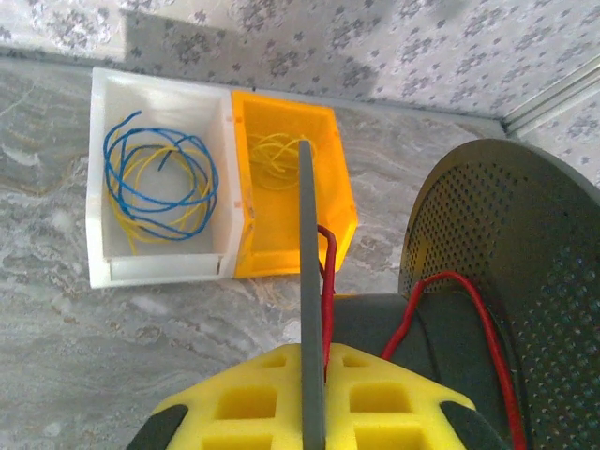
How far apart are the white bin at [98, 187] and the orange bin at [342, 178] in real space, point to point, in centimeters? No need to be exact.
23
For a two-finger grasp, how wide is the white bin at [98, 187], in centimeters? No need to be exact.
12
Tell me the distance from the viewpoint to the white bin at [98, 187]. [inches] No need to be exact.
11
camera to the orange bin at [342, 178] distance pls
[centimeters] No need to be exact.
40
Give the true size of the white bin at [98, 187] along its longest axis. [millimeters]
185
